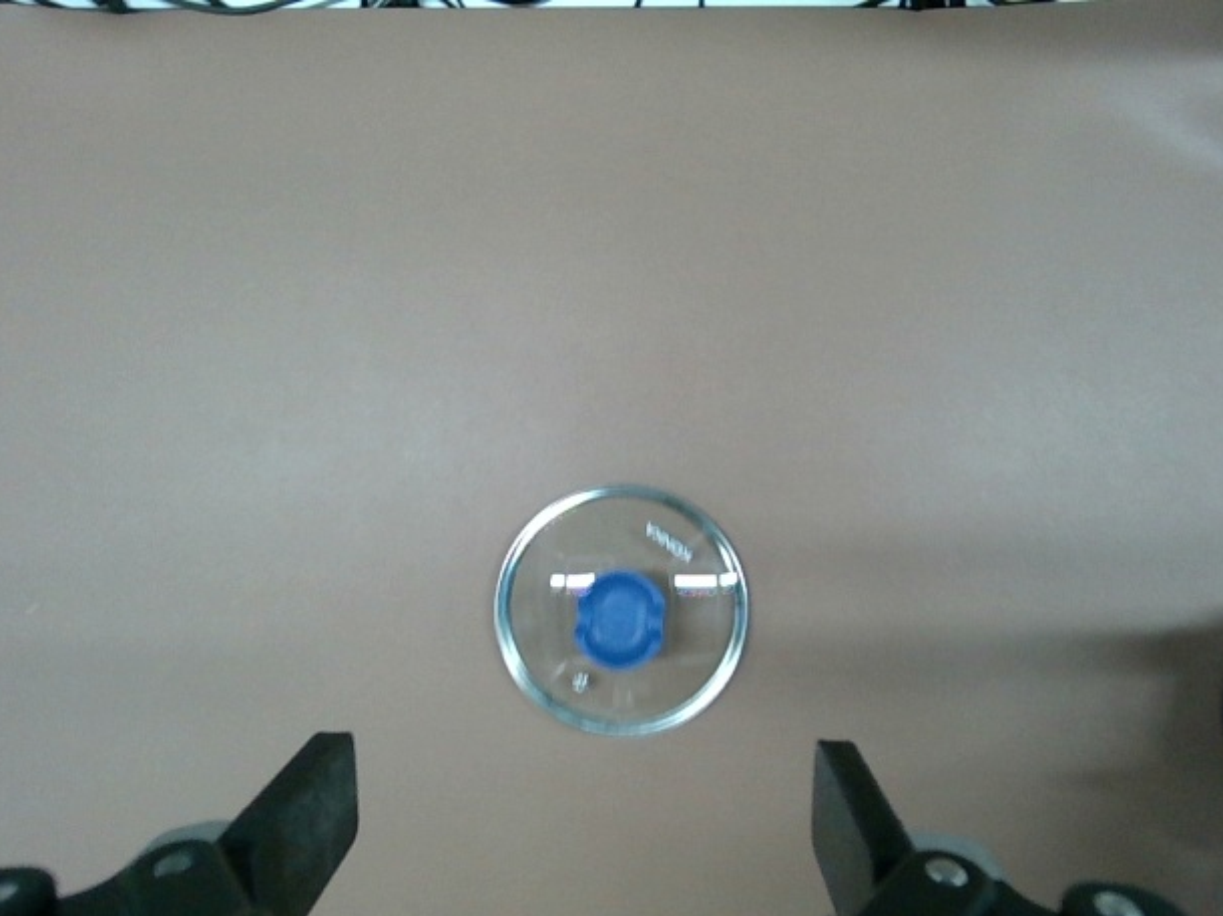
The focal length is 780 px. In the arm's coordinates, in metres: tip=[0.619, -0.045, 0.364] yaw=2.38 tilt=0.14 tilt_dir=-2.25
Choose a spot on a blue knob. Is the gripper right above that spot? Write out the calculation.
Blue knob: at (621, 607)
Where the gripper would land: (626, 617)
Gap right in the image ≈ -0.003 m
Gap up in the image ≈ 0.006 m
Image right, in the arm's axes = (cos(yaw), sin(yaw)) = (cos(2.38), sin(2.38)) = (-0.724, 0.690)
Image up, in the arm's axes = (-sin(yaw), cos(yaw)) = (-0.690, -0.724)
Move = gap right * image right + gap up * image up = -0.003 * (-0.724, 0.690) + 0.006 * (-0.690, -0.724) = (-0.002, -0.006) m
Goal = tip + move = (0.619, -0.045) + (-0.002, -0.006) = (0.617, -0.051) m
Length of the move = sqrt((-0.002)^2 + (-0.006)^2) = 0.006 m
Lined up (within 0.02 m)? 0.006 < 0.02, so yes
